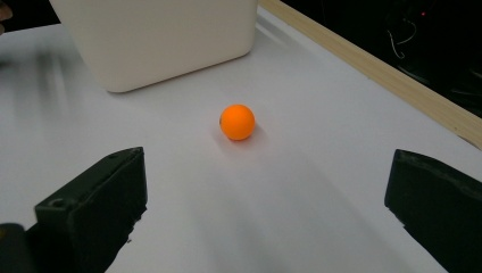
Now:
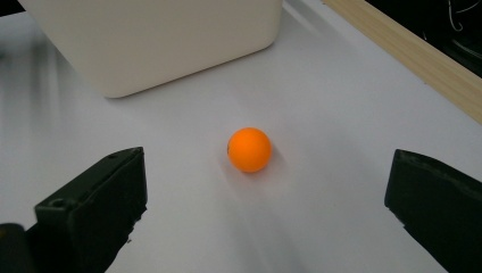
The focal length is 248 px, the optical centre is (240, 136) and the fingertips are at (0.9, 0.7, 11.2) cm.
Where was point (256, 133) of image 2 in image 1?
[243, 108]
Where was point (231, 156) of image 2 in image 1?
[223, 126]
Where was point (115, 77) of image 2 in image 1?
[122, 72]
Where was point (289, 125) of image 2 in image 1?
[267, 109]
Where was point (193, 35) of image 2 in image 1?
[188, 39]
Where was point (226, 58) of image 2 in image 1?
[213, 61]
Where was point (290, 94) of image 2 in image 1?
[266, 88]
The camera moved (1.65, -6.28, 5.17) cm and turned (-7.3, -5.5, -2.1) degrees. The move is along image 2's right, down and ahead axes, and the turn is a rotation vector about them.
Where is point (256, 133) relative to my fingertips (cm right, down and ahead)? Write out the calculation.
Match in image 1: (243, 108)
Lens distortion: small
Corrected for the turn = (243, 108) rotated by (7.3, 5.5, 2.1) degrees = (269, 76)
Disparity in y = 76 - 133 = -57 px
Pixels from centre = 76 - 136 = -60 px
Depth = (focal length · move down - pixels from centre · move ahead) / disparity = (248 · (-6.28) - (-60) · 5.17) / (-57) = (-1557.44 - (-310.2)) / (-57) = -1247.24 / (-57) = 21.9 cm
Right of the camera = (x - centre x) · depth / focal length = (256 - 240) · 21.9 / 248 = 1.4 cm
Down from the camera = (y - centre y) · depth / focal length = (133 - 136) · 21.9 / 248 = -0.3 cm
From the fingertips = (right, down, depth) - fingertips = (1.4, -0.3, 21.9) - (0.9, 0.7, 11.2) = (0.5, -1.0, 10.7) cm
Between the fingers? no
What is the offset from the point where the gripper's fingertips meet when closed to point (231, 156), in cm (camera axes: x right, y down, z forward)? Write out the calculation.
Match in image 1: (223, 126)
Lens distortion: small
Corrected for the turn = (223, 126) rotated by (7.3, 5.5, 2.1) degrees = (248, 94)
Disparity in y = 94 - 156 = -62 px
Pixels from centre = 94 - 136 = -42 px
Depth = (focal length · move down - pixels from centre · move ahead) / disparity = (248 · (-6.28) - (-42) · 5.17) / (-62) = (-1557.44 - (-217.14)) / (-62) = -1340.3 / (-62) = 21.6 cm
Right of the camera = (x - centre x) · depth / focal length = (231 - 240) · 21.6 / 248 = -0.8 cm
Down from the camera = (y - centre y) · depth / focal length = (156 - 136) · 21.6 / 248 = 1.7 cm
From the fingertips = (right, down, depth) - fingertips = (-0.8, 1.7, 21.6) - (0.9, 0.7, 11.2) = (-1.7, 1.0, 10.4) cm
Between the fingers? no
